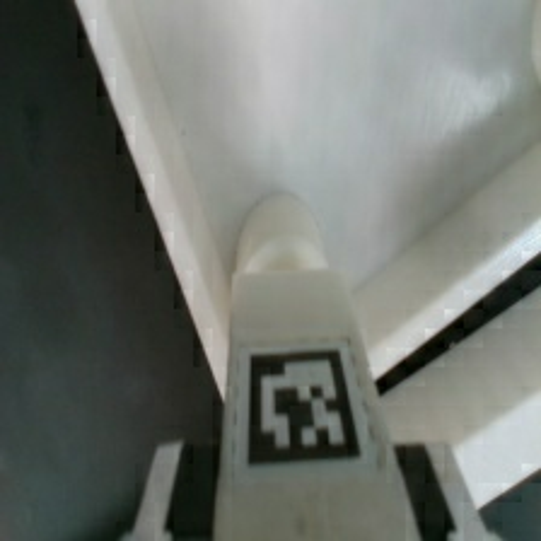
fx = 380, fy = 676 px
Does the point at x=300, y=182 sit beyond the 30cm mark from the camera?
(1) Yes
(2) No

2

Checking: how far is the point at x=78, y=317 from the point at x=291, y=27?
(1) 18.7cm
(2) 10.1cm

2

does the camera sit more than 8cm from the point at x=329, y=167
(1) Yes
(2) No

1

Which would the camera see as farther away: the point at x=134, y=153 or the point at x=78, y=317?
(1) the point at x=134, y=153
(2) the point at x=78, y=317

2

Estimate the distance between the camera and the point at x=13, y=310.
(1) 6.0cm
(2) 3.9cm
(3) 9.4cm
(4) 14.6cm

4

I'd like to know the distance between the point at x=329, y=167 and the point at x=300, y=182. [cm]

1.1cm

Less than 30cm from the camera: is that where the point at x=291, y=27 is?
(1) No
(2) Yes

2

